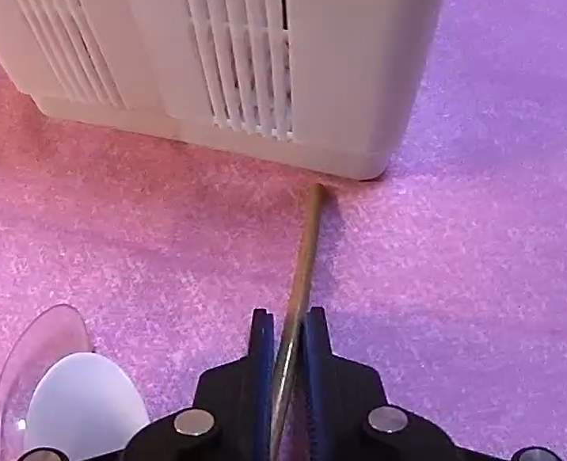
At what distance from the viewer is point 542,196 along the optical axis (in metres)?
0.148

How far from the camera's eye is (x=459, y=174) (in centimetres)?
15.2

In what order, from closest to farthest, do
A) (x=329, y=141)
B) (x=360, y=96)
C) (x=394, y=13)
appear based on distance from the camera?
(x=394, y=13)
(x=360, y=96)
(x=329, y=141)

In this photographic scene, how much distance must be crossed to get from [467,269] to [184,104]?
0.096 metres

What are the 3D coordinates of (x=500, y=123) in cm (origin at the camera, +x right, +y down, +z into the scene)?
(7.8, -3.8, 16.1)

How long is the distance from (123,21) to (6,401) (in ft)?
0.370

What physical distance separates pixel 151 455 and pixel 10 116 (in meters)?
0.155

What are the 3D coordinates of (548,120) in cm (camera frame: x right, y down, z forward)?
(10.0, -4.0, 16.2)

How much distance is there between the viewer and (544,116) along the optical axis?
6.39 inches

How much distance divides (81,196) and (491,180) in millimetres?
136

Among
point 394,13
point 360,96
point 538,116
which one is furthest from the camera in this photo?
point 538,116

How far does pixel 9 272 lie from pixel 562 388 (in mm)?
174

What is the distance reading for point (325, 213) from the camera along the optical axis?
147mm

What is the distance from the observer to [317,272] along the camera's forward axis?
13.9 cm

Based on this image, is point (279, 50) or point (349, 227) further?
point (349, 227)

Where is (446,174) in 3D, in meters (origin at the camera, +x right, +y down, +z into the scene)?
(0.053, -0.018, 0.152)

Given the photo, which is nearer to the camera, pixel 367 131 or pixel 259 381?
pixel 259 381

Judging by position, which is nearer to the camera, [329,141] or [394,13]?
[394,13]

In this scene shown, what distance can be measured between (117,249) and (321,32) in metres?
0.089

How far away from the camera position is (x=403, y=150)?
0.514 ft

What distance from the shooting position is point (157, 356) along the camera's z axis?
0.130 meters

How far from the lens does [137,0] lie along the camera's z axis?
0.100 metres

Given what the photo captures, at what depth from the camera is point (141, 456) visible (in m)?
0.071
